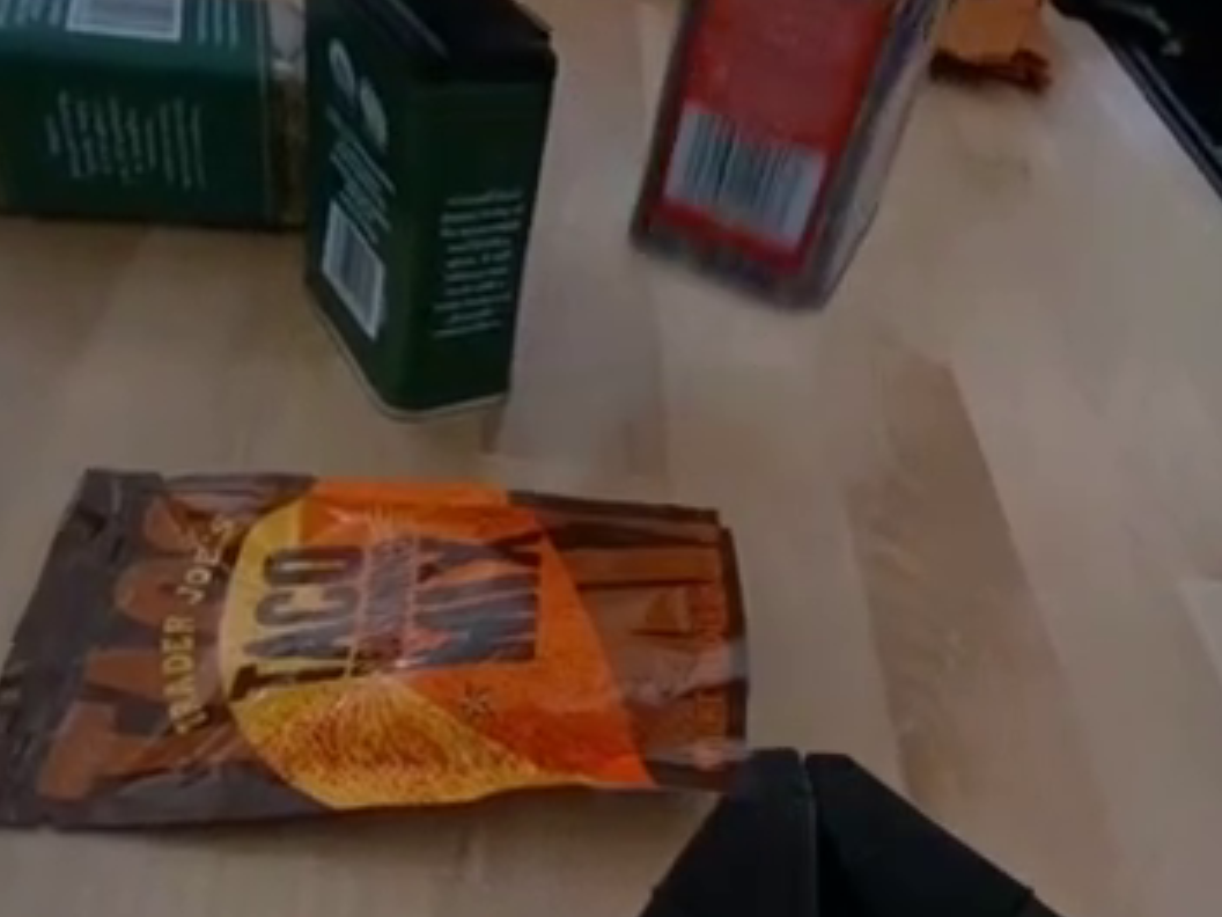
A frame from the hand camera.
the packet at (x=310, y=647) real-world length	12.3 centimetres
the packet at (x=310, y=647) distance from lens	19.4 centimetres
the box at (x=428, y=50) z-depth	20.0 centimetres
